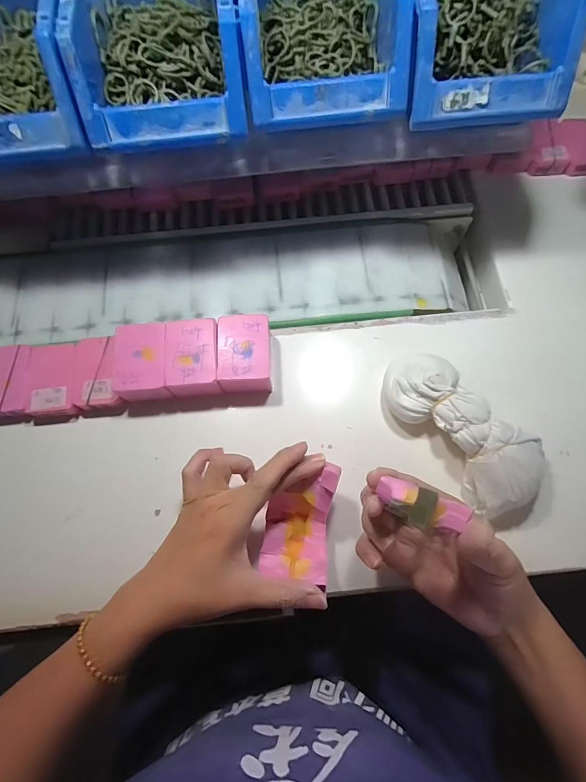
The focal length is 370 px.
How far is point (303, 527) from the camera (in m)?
0.28
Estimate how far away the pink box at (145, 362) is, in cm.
35.5
